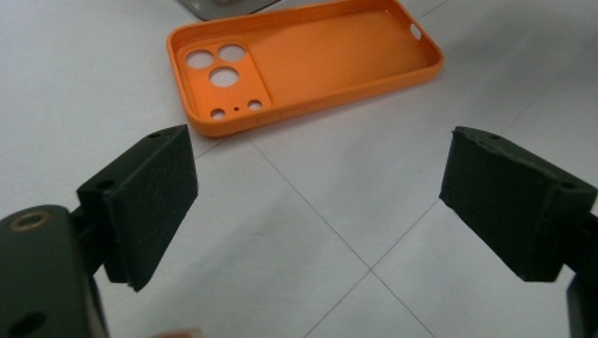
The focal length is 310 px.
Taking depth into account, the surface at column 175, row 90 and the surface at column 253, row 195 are 78 millimetres apart.
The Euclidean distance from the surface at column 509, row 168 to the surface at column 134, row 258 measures 85 millimetres.
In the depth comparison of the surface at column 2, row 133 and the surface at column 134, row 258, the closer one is the surface at column 134, row 258.
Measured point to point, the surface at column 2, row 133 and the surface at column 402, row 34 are 234 millimetres apart.
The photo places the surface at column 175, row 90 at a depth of 170 millimetres.
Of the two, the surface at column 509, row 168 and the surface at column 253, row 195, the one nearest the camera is the surface at column 509, row 168.
